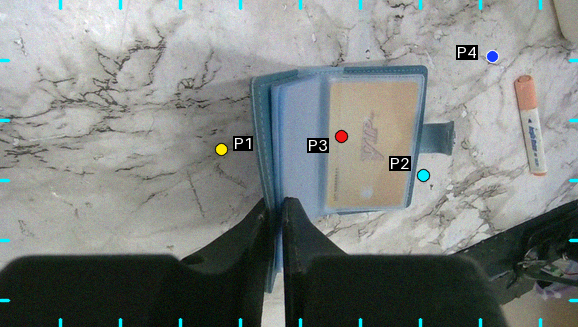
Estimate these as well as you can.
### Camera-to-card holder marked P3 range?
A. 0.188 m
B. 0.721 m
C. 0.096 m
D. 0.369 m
A

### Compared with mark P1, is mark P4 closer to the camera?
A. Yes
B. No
B

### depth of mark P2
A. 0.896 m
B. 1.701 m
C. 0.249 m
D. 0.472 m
C

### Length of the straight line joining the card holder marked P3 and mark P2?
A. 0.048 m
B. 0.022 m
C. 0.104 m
C

